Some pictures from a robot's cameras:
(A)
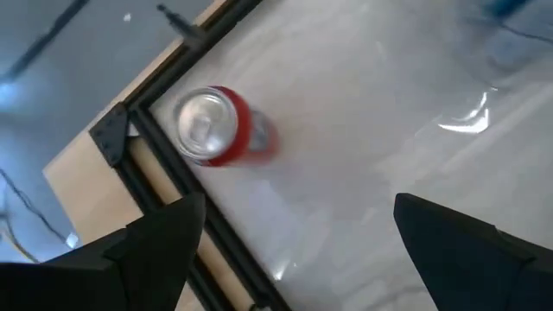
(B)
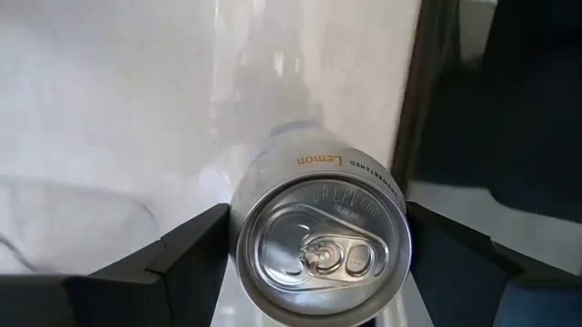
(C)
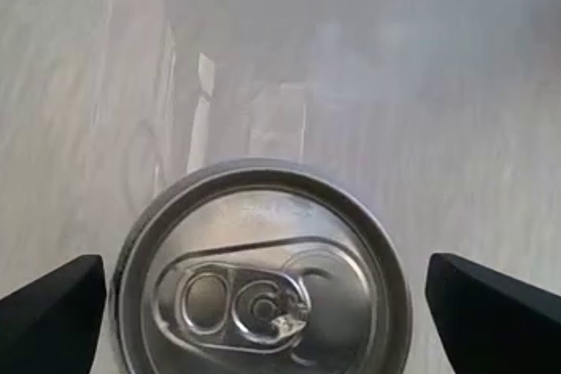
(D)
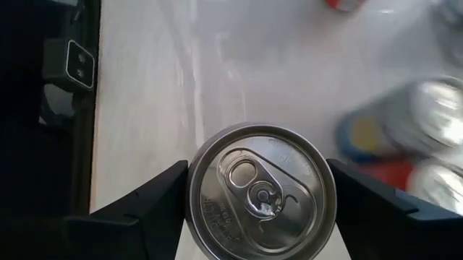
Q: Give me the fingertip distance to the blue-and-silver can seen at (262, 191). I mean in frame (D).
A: 0.023 m
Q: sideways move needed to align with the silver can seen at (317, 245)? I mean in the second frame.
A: 0.003 m left
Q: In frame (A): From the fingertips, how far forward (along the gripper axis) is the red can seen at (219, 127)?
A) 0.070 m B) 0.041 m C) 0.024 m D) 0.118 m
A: D) 0.118 m
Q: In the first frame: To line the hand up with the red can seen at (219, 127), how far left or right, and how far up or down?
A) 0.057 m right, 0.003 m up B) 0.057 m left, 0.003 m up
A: B) 0.057 m left, 0.003 m up
